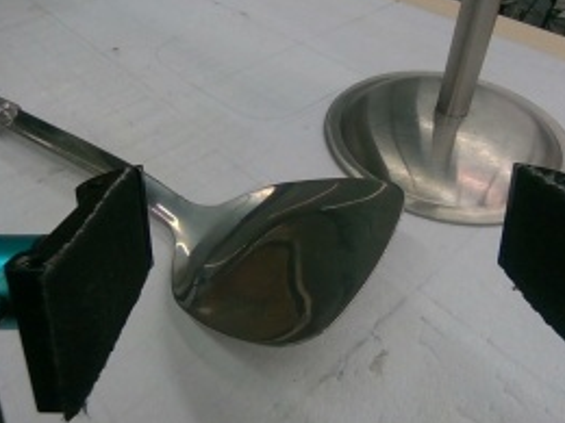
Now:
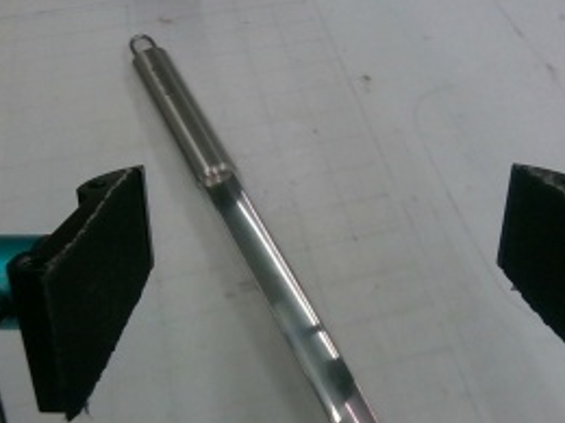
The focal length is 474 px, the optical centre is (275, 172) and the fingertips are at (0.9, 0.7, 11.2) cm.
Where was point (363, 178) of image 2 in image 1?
[128, 94]
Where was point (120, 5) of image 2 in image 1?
out of view
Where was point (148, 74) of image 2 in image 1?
out of view
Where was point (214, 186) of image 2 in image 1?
[6, 121]
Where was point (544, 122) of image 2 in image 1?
[246, 37]
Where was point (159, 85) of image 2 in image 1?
out of view
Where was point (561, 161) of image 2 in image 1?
[262, 50]
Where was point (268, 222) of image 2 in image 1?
[64, 131]
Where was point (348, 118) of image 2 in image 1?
[107, 70]
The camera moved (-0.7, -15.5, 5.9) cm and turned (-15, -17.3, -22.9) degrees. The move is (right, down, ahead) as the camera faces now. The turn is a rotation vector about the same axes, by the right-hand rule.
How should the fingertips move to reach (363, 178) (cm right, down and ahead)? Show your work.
Same point in image 1: (128, 94)
Lens distortion: small
With the camera's turn undone = (128, 94) rotated by (15, 17.3, 22.9) degrees = (336, -61)
Shift in y = -61 − 178 = -239 px
Pixels from centre = -61 − 172 = -233 px
Depth = (focal length × move down − pixels from centre × move ahead) / shift = (474 × (-15.5) − (-233) × 5.9) / (-239) = (-7347 − (-1374.7)) / (-239) = -5972.3 / (-239) = 25.0 cm
Right of the camera = (x − centre x) × depth / focal length = (363 − 275) × 25.0 / 474 = 4.6 cm
Down from the camera = (y − centre y) × depth / focal length = (178 − 172) × 25.0 / 474 = 0.3 cm
From the fingertips = (right, down, depth) − fingertips = (4.6, 0.3, 25.0) − (0.9, 0.7, 11.2) = (3.7, -0.4, 13.8) cm
Would closing now pinch that exact spot? no
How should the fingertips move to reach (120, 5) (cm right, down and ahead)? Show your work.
Same point in image 1: out of view, so can't triangulate
Depth by eye ≈ 31.7 cm
Right of the camera ≈ -10.5 cm
Down from the camera ≈ -11.3 cm
From the fingertips = (right, down, depth) − fingertips = (-10.5, -11.3, 31.7) − (0.9, 0.7, 11.2) = (-11.4, -12.0, 20.5) cm
Would closing now pinch that exact spot? no
